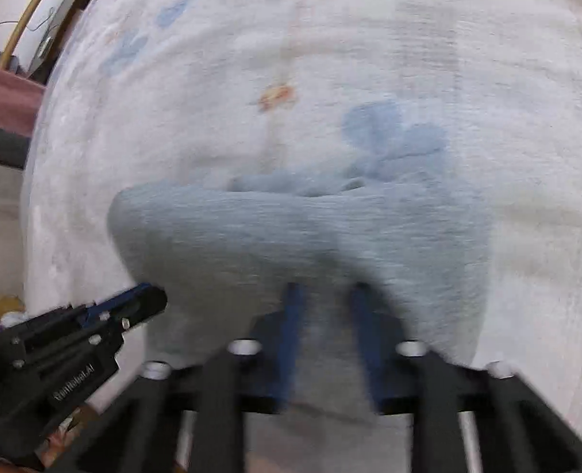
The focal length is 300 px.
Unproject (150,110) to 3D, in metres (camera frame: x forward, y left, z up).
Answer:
(0.263, 0.148, 0.125)

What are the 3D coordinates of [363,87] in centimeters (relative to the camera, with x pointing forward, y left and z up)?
(19.1, -5.0, 10.6)

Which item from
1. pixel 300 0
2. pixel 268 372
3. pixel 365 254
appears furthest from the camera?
pixel 300 0

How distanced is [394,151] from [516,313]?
132mm

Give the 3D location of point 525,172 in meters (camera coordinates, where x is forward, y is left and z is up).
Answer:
(0.148, -0.152, 0.041)

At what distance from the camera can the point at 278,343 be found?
0.085 meters

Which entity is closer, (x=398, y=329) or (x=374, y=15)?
(x=398, y=329)

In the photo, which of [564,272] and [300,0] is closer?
[564,272]

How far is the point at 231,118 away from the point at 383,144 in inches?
4.88

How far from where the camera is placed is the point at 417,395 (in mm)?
61

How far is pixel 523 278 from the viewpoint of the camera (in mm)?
144

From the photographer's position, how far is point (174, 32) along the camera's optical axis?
0.261 metres

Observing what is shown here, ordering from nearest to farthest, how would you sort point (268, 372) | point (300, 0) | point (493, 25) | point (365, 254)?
point (268, 372), point (365, 254), point (493, 25), point (300, 0)

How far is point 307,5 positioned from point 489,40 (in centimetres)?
15.9

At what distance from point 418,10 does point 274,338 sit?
0.831 ft

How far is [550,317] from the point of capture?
133 millimetres

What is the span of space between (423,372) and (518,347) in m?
0.136

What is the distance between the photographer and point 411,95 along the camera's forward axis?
17.8 centimetres

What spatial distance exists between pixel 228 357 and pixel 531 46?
280 mm

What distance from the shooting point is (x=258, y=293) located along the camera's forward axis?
0.133 metres

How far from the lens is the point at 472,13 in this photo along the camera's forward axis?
158 mm

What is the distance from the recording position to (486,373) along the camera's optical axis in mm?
64

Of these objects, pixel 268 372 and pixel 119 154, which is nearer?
pixel 268 372
